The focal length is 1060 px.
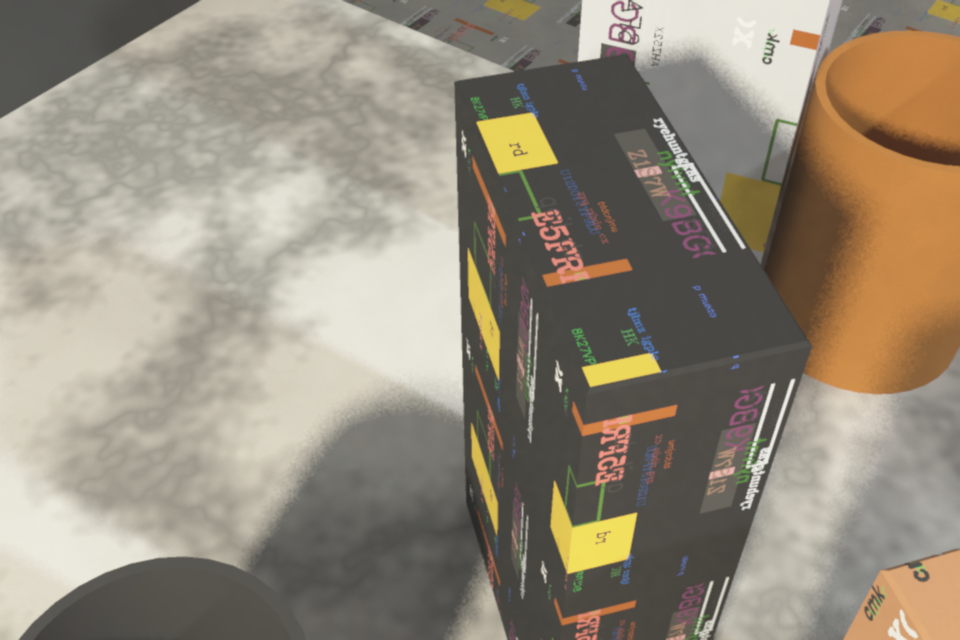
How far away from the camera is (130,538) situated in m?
0.343

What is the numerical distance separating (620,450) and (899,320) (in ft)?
0.671

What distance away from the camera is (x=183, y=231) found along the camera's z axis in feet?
1.452

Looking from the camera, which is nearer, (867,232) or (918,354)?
(867,232)

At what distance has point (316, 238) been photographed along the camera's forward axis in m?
0.439

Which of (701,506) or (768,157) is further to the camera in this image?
(768,157)

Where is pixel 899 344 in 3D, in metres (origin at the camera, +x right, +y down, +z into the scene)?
(0.143, 0.008, 0.362)

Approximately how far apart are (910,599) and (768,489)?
0.188 metres

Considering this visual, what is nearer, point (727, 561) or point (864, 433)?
point (727, 561)

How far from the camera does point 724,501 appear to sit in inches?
8.22

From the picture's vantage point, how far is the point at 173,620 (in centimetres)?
26.0

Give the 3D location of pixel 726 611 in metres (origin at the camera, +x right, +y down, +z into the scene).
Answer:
(0.075, 0.089, 0.325)

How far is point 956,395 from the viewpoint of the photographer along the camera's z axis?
381 mm

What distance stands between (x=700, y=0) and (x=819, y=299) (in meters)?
0.113

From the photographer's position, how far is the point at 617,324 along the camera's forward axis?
18.1 centimetres

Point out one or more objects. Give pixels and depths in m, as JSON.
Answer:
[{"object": "box", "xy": [608, 359], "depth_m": 0.175}]

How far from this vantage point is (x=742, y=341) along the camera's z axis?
178 millimetres

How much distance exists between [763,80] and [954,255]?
0.081m
